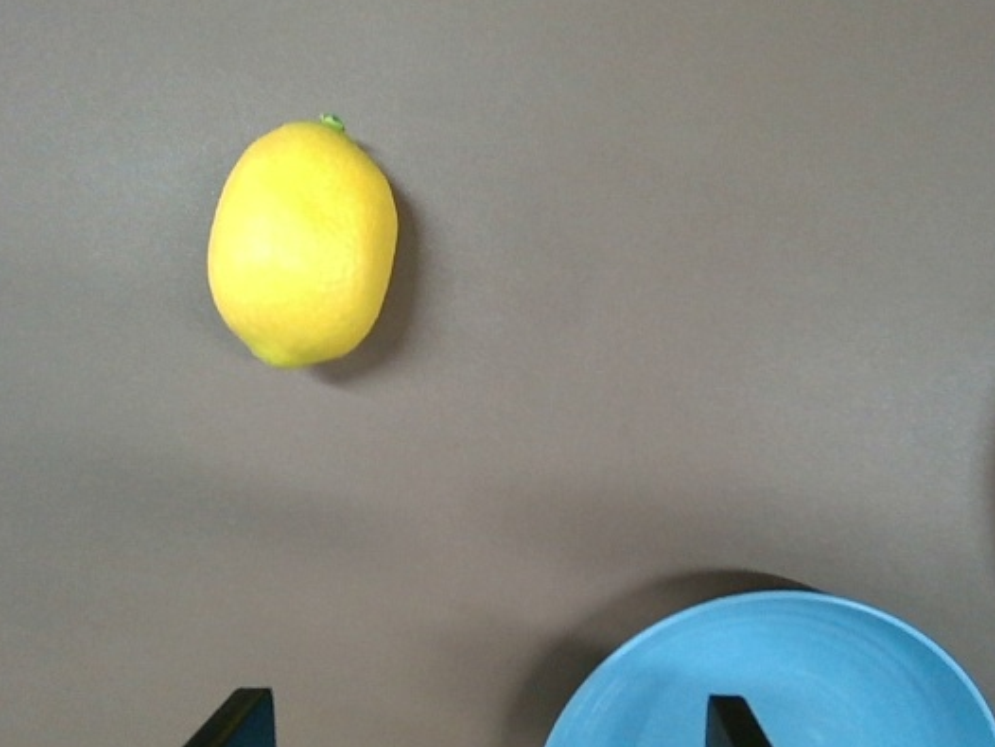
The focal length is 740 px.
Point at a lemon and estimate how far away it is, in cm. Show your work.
Pixel: (301, 241)
Edges: (302, 121), (302, 365)
Span in pixels = 365 - 121 = 244 px
Physical span ≈ 8.3 cm
Distance from the camera = focal length × physical span / span in pixels = 740 × 8.3 / 244 = 25.2 cm
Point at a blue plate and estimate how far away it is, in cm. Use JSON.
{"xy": [865, 708], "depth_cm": 30.9}
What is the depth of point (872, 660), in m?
0.303
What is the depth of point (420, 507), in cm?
30.7
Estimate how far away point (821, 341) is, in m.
0.301
